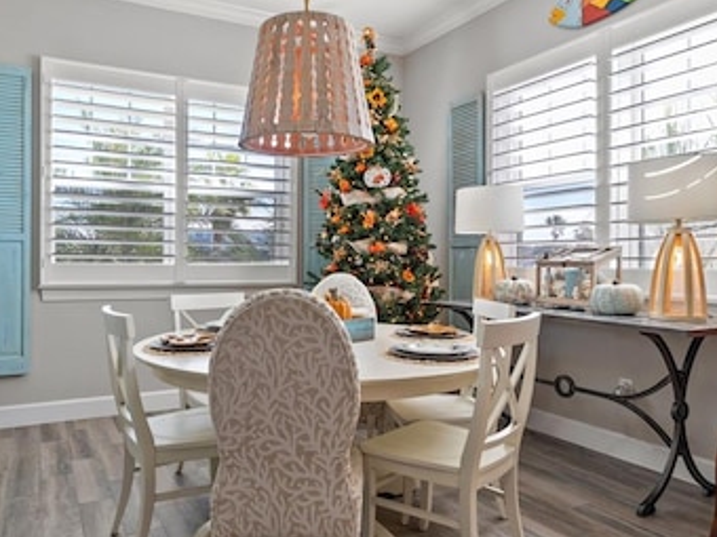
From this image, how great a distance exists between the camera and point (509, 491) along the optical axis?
220 centimetres

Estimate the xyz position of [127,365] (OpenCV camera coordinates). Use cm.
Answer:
(-79, 33, 208)

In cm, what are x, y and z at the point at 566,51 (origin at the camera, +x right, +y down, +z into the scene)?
(122, -130, 376)

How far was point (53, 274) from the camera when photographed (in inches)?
152

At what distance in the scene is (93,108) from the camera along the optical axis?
3976 mm

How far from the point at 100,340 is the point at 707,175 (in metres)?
3.53

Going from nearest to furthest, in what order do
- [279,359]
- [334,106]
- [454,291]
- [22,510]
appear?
[279,359] → [334,106] → [22,510] → [454,291]

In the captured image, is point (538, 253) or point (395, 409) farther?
point (538, 253)

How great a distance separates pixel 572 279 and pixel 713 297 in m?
0.66

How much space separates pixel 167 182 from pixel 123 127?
462mm

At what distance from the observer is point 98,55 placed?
4003mm

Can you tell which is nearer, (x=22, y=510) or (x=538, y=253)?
(x=22, y=510)

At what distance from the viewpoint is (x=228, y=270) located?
4.50 m

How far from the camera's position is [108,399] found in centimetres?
406

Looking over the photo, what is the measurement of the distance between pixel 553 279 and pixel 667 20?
1.44m

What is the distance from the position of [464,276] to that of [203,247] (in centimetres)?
191

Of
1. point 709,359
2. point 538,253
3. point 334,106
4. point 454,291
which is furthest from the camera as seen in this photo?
point 454,291

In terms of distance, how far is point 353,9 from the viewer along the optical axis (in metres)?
4.57

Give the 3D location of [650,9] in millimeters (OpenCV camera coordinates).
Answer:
(1505, -1349, 3306)

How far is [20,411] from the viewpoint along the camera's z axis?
12.3ft

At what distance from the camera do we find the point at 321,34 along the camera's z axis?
207 centimetres

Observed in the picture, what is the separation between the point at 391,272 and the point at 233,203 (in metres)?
1.29

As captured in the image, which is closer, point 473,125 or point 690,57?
point 690,57
